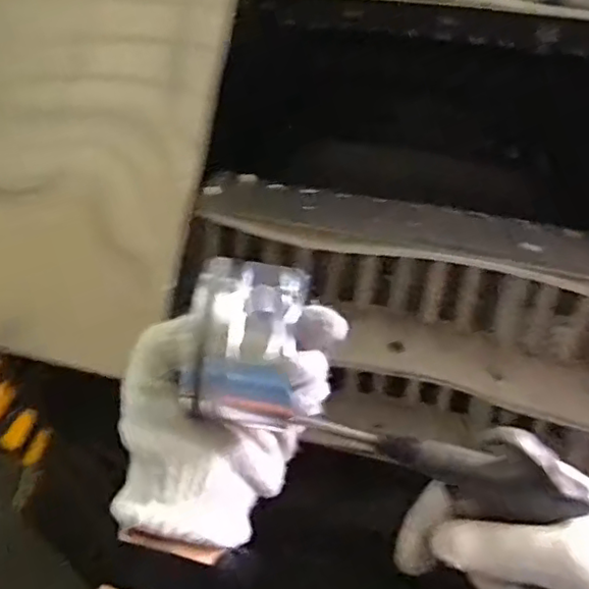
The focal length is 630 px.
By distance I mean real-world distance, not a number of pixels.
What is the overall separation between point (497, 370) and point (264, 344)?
291 millimetres

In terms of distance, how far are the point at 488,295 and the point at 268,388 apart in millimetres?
275

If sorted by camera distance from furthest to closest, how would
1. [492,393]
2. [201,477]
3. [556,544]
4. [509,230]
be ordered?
[492,393] > [509,230] > [201,477] > [556,544]

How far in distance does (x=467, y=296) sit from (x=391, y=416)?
0.472 feet

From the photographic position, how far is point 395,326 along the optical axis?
21.60 inches

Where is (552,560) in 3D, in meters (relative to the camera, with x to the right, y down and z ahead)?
(0.112, 0.115, 0.306)

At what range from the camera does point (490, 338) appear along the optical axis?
21.40 inches

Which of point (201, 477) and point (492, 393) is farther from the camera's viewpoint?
point (492, 393)

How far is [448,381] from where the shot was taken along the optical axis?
532 millimetres

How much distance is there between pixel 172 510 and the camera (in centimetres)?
33.0

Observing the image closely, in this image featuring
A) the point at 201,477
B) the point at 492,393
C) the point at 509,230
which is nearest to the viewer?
the point at 201,477

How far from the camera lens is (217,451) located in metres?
0.35

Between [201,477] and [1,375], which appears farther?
[1,375]

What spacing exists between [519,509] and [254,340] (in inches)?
5.66

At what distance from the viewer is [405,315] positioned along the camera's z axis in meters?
0.55

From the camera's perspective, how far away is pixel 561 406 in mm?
537

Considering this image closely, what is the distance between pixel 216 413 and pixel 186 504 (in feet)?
0.17

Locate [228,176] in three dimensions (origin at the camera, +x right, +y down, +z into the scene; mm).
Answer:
(-55, -99, 512)

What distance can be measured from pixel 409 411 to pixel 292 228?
0.23 meters

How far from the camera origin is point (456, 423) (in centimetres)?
61.0

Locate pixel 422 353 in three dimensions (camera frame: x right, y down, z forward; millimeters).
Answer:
(104, 46, 541)

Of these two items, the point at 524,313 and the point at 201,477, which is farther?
the point at 524,313

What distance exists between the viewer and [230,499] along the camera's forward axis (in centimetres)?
35.7
